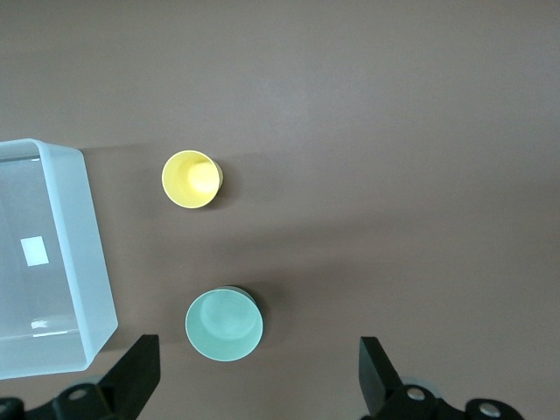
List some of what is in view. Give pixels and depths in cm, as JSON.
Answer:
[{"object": "bowl", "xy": [225, 325], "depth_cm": 55.4}]

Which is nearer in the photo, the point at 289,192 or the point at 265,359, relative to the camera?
the point at 289,192

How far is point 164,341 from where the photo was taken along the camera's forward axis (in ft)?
1.89

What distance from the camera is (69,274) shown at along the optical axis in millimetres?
454

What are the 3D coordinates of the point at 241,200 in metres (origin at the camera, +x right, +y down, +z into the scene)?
(-0.066, -0.021, 0.538)

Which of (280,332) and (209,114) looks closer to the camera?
(209,114)

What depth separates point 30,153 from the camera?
0.50m

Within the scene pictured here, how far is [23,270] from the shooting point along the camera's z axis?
0.55m

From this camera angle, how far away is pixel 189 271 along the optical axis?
1.826 ft

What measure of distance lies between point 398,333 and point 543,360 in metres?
0.25

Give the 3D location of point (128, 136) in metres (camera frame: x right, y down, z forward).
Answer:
(-0.237, -0.118, 0.518)

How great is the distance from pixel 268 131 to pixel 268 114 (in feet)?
0.08

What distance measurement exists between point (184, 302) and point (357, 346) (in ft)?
0.99

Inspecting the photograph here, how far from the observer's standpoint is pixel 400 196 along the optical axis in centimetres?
52.8

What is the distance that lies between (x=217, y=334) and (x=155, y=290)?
0.417 ft

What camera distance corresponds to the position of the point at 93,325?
486 millimetres

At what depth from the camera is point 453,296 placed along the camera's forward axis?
0.55 m

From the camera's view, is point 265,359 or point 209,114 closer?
point 209,114
